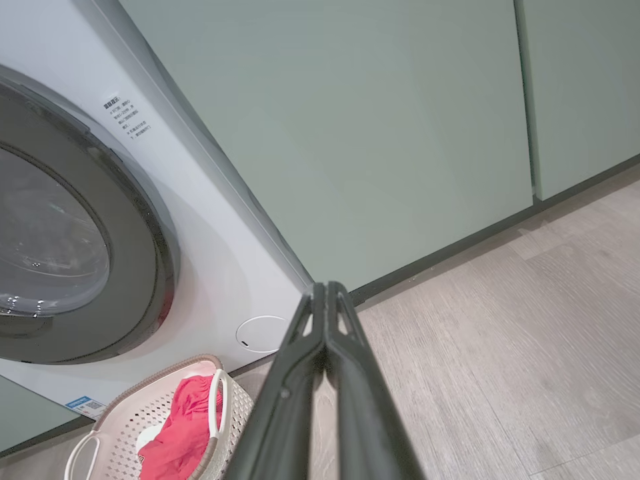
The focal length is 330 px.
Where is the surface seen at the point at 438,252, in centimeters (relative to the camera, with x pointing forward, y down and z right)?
(62.9, 2.5, 22.9)

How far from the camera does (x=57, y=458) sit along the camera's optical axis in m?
0.814

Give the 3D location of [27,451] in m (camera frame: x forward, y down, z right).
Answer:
(0.898, 0.634, -0.885)

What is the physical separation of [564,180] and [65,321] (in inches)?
35.36

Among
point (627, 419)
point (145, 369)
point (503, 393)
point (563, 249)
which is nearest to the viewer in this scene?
point (627, 419)

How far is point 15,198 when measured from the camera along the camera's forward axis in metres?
0.463

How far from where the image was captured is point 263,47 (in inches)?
15.88

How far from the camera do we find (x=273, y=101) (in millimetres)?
436

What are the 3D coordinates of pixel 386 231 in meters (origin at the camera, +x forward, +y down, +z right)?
(0.573, -0.014, 0.116)

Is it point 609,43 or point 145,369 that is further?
point 145,369

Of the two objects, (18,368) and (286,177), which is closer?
(286,177)

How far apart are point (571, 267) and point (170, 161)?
0.671 meters

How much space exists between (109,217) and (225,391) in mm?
317

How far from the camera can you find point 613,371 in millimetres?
413

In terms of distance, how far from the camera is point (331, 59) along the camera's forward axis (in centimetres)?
42.0

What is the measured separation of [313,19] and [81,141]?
30.3 centimetres

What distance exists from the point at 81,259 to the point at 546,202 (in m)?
0.846

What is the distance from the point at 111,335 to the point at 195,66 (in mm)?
446

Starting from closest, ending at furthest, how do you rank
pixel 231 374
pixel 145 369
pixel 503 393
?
pixel 503 393 → pixel 145 369 → pixel 231 374

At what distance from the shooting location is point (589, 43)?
45.4 cm

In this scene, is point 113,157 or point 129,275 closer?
point 113,157

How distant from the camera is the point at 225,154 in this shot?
1.552ft

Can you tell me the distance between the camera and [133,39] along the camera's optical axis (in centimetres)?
38.3
